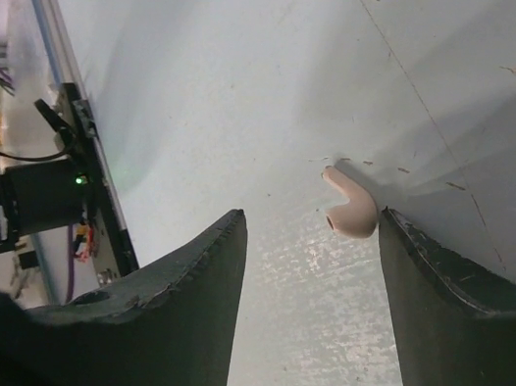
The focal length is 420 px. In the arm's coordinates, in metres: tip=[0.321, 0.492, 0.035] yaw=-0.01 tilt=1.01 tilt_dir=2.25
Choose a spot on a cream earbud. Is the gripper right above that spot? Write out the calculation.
Cream earbud: at (353, 216)
Where the gripper would land: (342, 208)
Error right in the image ~ 0.005 m
Error up in the image ~ -0.002 m
Image right, in the arm's axes = (cos(yaw), sin(yaw)) = (cos(-0.01), sin(-0.01)) = (1.000, -0.010)
Image up, in the arm's axes = (-sin(yaw), cos(yaw)) = (0.010, 1.000)
Move = error right * image right + error up * image up = 0.005 * (1.000, -0.010) + (-0.002) * (0.010, 1.000) = (0.005, -0.002) m
Target = tip + move = (0.321, 0.492) + (0.005, -0.002) = (0.326, 0.490) m
Length of the move = sqrt(0.005**2 + (-0.002)**2) = 0.005 m
Lined up (within 0.02 m)? 0.005 < 0.02, so yes
